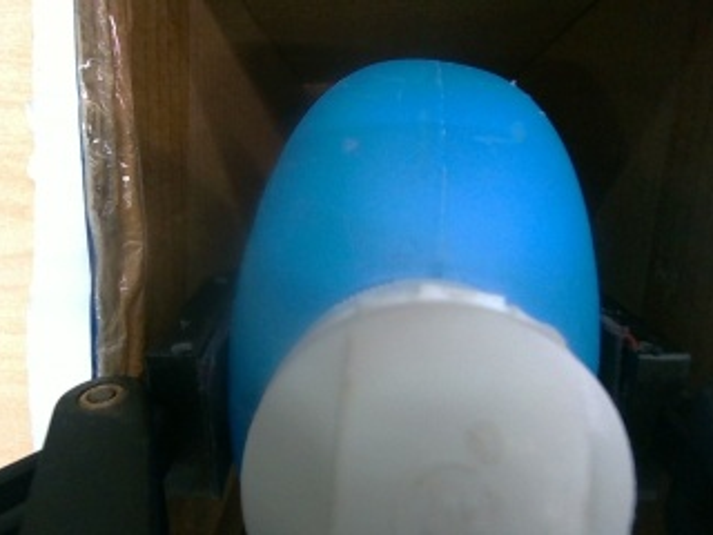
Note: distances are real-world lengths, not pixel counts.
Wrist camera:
Can you estimate how far pixel (108, 154) is from pixel (691, 139)? No need to be exact. It's about 84 millimetres.
For this image, determine the depth of pixel (27, 230). No need to be exact. Roughly 255 millimetres from the viewpoint.
Pixel (691, 139) is it farther from camera than pixel (1, 464)? Answer yes or no. No
Nearer to camera: pixel (105, 253), or pixel (21, 273)? Going with pixel (105, 253).
From where this photo was taken, how far away is pixel (108, 154)? No need to be exact. I'd estimate 60 millimetres.
Estimate how far from the lens pixel (125, 230) is. No need to be exact. It's 63 millimetres away.
